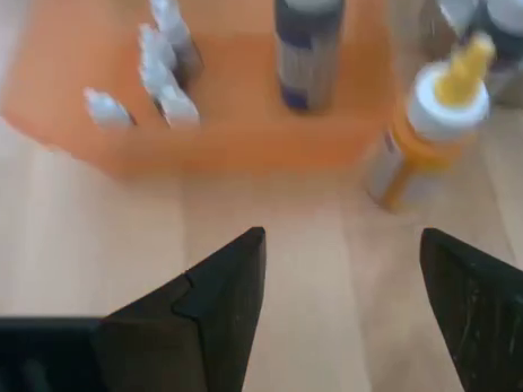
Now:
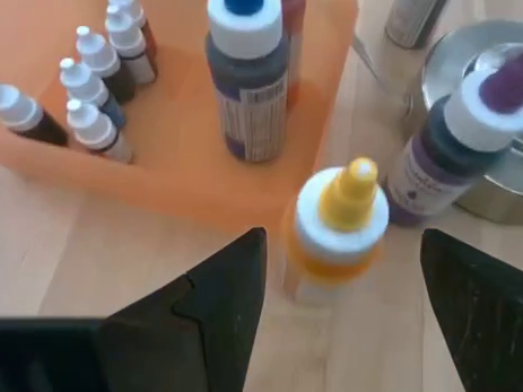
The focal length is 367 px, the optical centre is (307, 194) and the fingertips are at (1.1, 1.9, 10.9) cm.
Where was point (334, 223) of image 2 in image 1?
[451, 101]
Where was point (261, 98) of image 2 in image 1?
[327, 42]
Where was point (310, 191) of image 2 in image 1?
[426, 80]
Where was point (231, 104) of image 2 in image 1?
[293, 57]
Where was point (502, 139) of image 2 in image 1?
out of view
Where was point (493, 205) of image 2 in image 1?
out of view
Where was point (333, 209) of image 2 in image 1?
[452, 89]
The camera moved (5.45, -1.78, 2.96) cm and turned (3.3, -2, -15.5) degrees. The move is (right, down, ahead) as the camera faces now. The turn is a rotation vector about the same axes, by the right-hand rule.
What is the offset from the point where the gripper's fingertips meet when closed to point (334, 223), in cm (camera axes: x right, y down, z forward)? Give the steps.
Same point in image 1: (451, 101)
Lens distortion: small
Without the rotation = (451, 101) rotated by (-3.3, 2, 15.5) degrees = (481, 165)
Shift in x = 481 - 334 = 147 px
Pixels from centre = 481 - 307 = 174 px
Depth = (focal length * move right - pixels from centre * move ahead) / shift = (367 * 5.45 - 174 * 2.96) / 147 = (2000.15 - 515.04) / 147 = 1485.11 / 147 = 10.1 cm
Right of the camera = (x - centre x) * depth / focal length = (334 - 307) * 10.1 / 367 = 0.7 cm
Down from the camera = (y - centre y) * depth / focal length = (223 - 194) * 10.1 / 367 = 0.8 cm
Offset = (right, down, depth) - fingertips = (0.7, 0.8, 10.1) - (1.1, 1.9, 10.9) = (-0.4, -1.1, -0.8) cm
Between the fingers? maybe
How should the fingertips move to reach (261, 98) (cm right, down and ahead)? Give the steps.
Same point in image 1: (327, 42)
Lens distortion: small
Without the rotation = (327, 42) rotated by (-3.3, 2, 15.5) degrees = (376, 78)
Shift in x = 376 - 261 = 115 px
Pixels from centre = 376 - 307 = 69 px
Depth = (focal length * move right - pixels from centre * move ahead) / shift = (367 * 5.45 - 69 * 2.96) / 115 = (2000.15 - 204.24) / 115 = 1795.91 / 115 = 15.6 cm
Right of the camera = (x - centre x) * depth / focal length = (261 - 307) * 15.6 / 367 = -2.0 cm
Down from the camera = (y - centre y) * depth / focal length = (98 - 194) * 15.6 / 367 = -4.1 cm
Offset = (right, down, depth) - fingertips = (-2.0, -4.1, 15.6) - (1.1, 1.9, 10.9) = (-3.1, -6.0, 4.7) cm
Between the fingers? no
